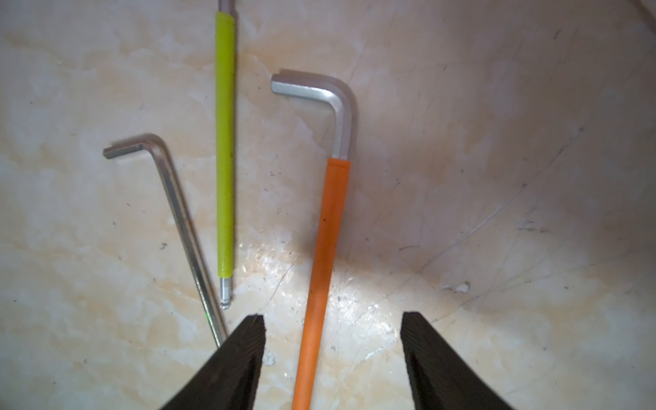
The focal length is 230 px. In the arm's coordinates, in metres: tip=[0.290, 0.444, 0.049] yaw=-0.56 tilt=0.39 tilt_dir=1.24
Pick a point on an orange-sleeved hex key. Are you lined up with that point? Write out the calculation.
Orange-sleeved hex key: at (290, 83)
Going straight down, the gripper lands at: (334, 294)
Offset right in the image ≈ -0.022 m
Offset up in the image ≈ 0.103 m
Image right, in the arm's axes = (cos(yaw), sin(yaw)) = (cos(-0.56), sin(-0.56)) = (0.847, -0.531)
Image up, in the arm's axes = (-sin(yaw), cos(yaw)) = (0.531, 0.847)
Move = offset right × image right + offset up × image up = -0.022 × (0.847, -0.531) + 0.103 × (0.531, 0.847) = (0.036, 0.099) m
New position = tip + move = (0.290, 0.444) + (0.036, 0.099) = (0.326, 0.543) m
Length of the move = √(0.036² + 0.099²) = 0.105 m
Lined up (within 0.02 m)? 0.105 ≥ 0.02, so no
